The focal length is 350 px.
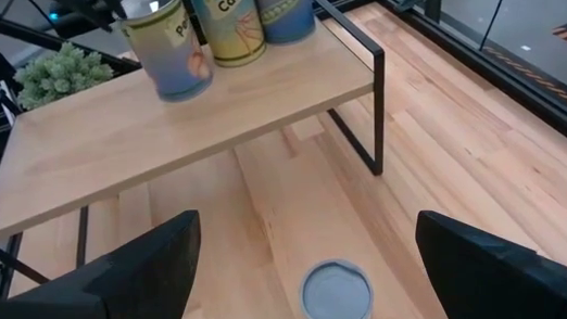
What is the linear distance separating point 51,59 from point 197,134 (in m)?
0.392

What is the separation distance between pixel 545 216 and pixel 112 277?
438mm

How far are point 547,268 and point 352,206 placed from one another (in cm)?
36.3

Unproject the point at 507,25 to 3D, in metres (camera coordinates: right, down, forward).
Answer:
(1.306, -0.781, 2.057)

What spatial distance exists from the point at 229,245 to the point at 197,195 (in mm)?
100

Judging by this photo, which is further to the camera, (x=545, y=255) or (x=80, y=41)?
(x=80, y=41)

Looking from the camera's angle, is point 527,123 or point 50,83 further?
point 50,83

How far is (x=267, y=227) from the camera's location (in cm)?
43.1

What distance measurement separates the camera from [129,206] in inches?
19.69

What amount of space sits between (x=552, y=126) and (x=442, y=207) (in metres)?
0.192

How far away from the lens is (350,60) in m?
0.376

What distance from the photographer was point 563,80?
1.671 m

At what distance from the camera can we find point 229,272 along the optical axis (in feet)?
1.316

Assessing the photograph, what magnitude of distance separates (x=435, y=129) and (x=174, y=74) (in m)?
0.345

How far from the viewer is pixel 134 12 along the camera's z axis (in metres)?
0.328

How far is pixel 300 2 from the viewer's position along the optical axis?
1.302 feet

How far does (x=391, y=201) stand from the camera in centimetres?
42.2

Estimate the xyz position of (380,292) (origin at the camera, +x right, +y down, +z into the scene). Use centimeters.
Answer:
(9.8, 13.4, 35.4)

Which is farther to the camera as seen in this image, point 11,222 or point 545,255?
point 545,255

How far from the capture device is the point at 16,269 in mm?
340

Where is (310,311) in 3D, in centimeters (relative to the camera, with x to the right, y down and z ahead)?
(2.3, 13.3, 30.5)

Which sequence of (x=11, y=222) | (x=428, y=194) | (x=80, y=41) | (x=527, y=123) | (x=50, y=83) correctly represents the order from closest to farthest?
(x=11, y=222), (x=428, y=194), (x=527, y=123), (x=50, y=83), (x=80, y=41)

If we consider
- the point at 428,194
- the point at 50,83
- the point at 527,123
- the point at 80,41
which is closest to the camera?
the point at 428,194
